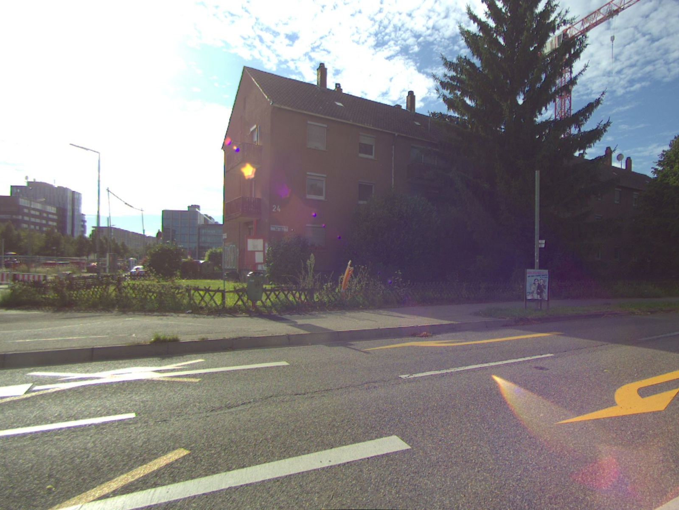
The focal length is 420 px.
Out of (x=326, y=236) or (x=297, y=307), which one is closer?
(x=297, y=307)

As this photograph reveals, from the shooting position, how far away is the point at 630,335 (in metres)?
8.04

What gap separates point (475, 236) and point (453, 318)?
10.6 metres

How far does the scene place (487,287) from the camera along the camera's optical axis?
15.6 metres

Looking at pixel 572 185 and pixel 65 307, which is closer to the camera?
pixel 65 307

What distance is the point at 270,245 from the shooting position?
1918 centimetres

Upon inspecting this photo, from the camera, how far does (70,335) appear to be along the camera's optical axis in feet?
23.3

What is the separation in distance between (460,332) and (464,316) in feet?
4.80

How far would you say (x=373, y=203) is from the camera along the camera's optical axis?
69.1 ft

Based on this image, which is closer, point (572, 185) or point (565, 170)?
point (572, 185)

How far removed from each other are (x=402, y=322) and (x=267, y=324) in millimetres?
2832

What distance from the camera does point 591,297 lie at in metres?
15.9

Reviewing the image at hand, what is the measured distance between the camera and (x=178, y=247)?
22686 millimetres

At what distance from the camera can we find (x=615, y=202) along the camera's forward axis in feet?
132

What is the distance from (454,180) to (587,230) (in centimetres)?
689

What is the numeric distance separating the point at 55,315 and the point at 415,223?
48.9 ft

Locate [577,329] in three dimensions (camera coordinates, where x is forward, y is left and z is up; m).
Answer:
(8.68, -5.13, -1.54)

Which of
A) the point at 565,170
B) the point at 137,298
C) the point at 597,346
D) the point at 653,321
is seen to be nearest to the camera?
the point at 597,346

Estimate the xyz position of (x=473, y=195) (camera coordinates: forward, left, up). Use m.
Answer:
(19.40, -6.32, 2.68)

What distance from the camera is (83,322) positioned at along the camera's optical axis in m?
8.55

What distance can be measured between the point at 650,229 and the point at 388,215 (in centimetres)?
2721

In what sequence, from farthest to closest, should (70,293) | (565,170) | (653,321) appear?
(565,170) → (70,293) → (653,321)

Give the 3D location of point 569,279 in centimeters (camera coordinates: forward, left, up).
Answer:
(1724, -981, -101)
